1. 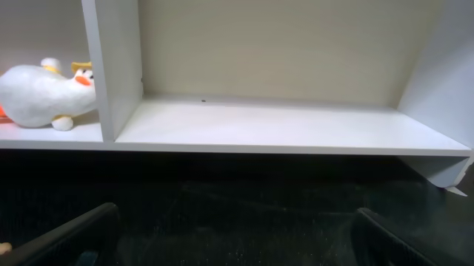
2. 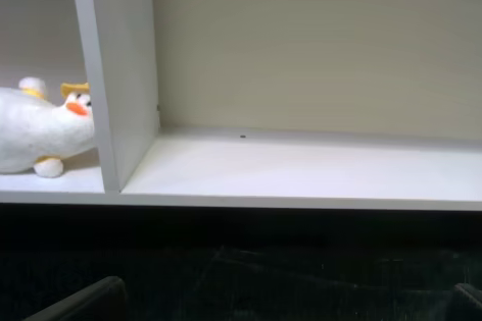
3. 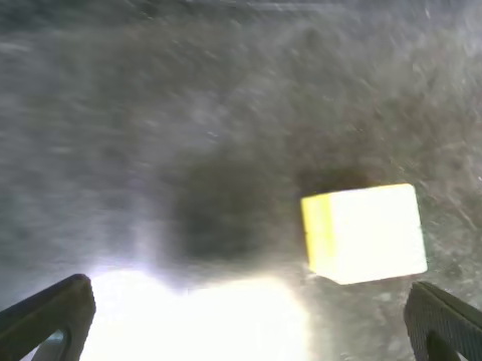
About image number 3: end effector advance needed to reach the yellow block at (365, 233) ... 7.5 cm
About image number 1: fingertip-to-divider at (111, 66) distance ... 25.7 cm
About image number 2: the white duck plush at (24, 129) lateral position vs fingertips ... left: 23.1 cm
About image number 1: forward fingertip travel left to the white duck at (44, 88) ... 20.0 cm
